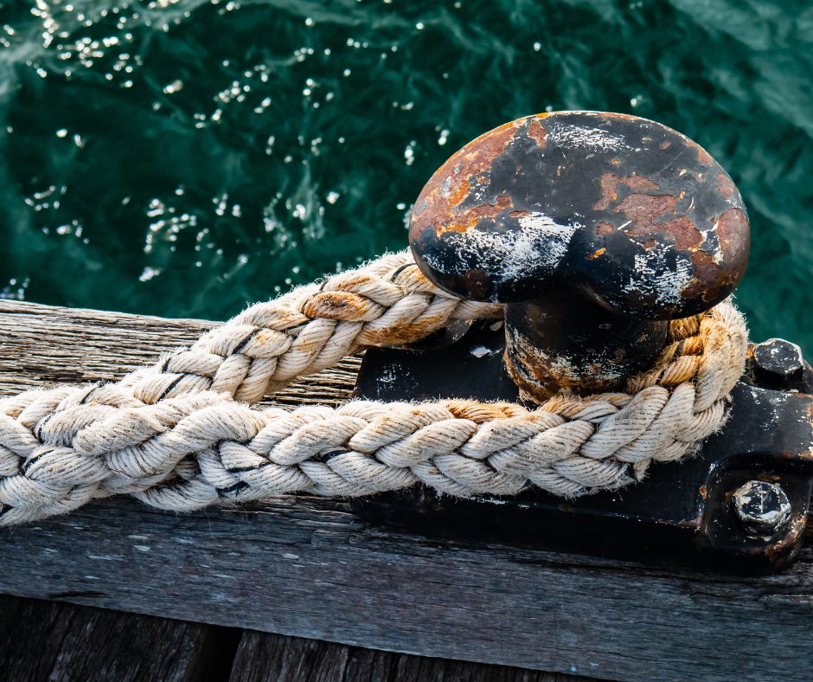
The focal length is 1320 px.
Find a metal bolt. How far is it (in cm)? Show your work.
Position in the image: (761, 506)
Opposite edges: (735, 490), (785, 521)
Size in pixels = sqrt((785 - 735)^2 + (521 - 490)^2) = 59 px
True size ≈ 5.3 cm
Depth = focal length * true size / size in pixels = 1320 * 5.3 / 59 = 118.6 cm
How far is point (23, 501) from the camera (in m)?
1.24
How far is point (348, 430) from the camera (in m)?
1.21
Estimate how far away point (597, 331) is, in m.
1.15
